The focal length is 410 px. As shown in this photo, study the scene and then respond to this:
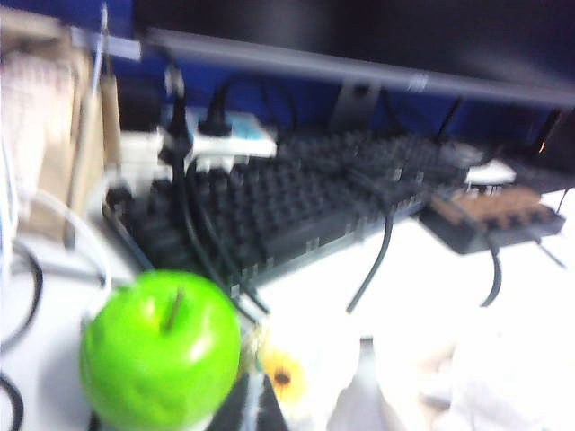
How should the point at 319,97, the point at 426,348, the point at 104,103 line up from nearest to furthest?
the point at 426,348 < the point at 104,103 < the point at 319,97

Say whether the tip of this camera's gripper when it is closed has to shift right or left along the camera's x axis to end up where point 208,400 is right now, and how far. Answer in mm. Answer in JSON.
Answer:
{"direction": "left", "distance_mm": 33}

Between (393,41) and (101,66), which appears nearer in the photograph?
(101,66)

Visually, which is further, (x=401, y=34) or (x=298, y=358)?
(x=401, y=34)

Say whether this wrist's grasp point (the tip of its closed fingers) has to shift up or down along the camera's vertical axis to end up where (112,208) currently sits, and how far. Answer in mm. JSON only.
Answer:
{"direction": "up", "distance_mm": 44}

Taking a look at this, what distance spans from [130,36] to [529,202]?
0.499 metres

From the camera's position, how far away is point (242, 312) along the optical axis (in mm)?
280

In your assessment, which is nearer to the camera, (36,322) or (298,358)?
(298,358)

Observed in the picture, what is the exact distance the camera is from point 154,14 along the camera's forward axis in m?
0.342

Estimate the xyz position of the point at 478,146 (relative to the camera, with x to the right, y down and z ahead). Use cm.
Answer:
(33.8, -12.9, 75.5)

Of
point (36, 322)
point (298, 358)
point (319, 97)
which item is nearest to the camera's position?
point (298, 358)

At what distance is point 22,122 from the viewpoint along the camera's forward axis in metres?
0.294

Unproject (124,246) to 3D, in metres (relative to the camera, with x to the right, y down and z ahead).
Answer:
(-0.140, 0.024, 0.336)

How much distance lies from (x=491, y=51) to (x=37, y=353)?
543mm

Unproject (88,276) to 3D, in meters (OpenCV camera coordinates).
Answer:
(-0.152, 0.044, 0.302)

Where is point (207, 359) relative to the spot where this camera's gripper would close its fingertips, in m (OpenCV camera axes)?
(-0.033, 0.031, 0.101)

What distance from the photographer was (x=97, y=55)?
297mm

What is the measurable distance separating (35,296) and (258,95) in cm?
39.3

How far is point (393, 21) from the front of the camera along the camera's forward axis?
0.423 metres

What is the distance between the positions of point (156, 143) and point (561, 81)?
0.548 meters

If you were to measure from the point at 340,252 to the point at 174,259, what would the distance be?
0.169 m

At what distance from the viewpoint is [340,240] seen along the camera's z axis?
37.7 centimetres

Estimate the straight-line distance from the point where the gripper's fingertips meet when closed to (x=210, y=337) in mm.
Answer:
114

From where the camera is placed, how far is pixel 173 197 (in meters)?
0.340

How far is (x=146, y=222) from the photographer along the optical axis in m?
0.312

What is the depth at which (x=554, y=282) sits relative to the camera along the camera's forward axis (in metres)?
0.446

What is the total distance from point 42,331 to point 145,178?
0.657ft
